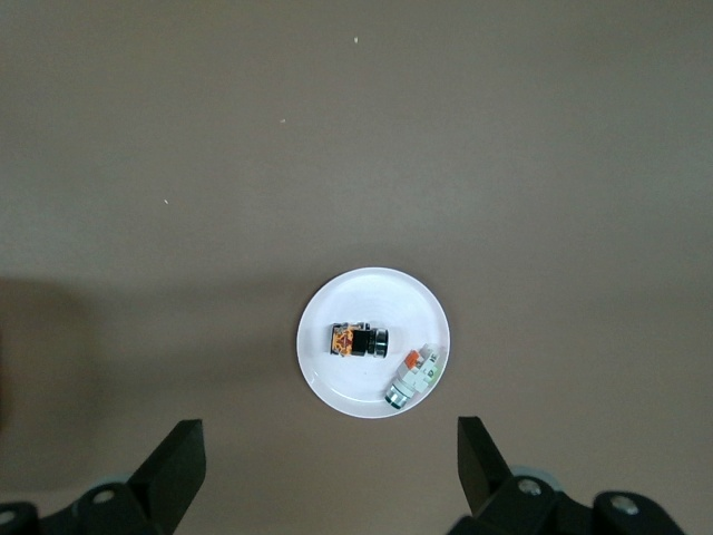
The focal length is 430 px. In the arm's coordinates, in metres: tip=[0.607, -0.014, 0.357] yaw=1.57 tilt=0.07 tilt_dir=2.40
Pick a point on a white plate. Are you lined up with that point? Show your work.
White plate: pixel (384, 298)
Where the gripper would land: (333, 299)
Error right in the picture ≈ 0.062 m
Error up in the picture ≈ 0.001 m
Picture right, in the arm's axes = (cos(yaw), sin(yaw)) = (cos(1.57), sin(1.57)) = (0.001, 1.000)
Picture up, in the arm's axes = (-sin(yaw), cos(yaw)) = (-1.000, 0.001)
Move = error right × picture right + error up × picture up = 0.062 × (0.001, 1.000) + 0.001 × (-1.000, 0.001) = (-0.001, 0.062) m
Goal = tip + move = (0.607, -0.014) + (-0.001, 0.062) = (0.606, 0.048) m
Distance to move = √((-0.001)² + 0.062²) = 0.062 m
Lined up (within 0.02 m)? 0.062 ≥ 0.02, so no
